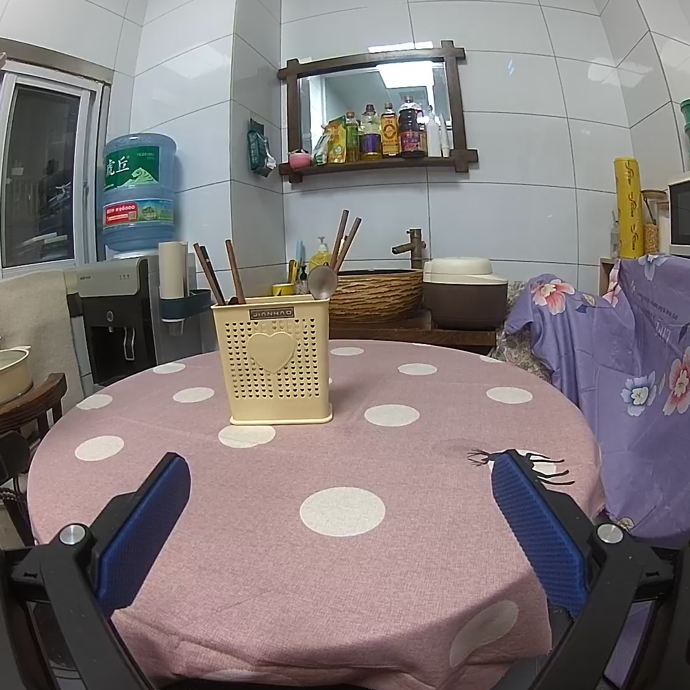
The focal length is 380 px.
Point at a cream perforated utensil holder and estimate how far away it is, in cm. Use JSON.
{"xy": [273, 339], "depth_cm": 44.0}
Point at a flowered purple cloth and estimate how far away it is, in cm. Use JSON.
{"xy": [662, 350], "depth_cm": 71.0}
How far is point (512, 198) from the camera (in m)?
1.240
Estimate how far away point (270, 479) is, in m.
0.347
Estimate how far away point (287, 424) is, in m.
0.468
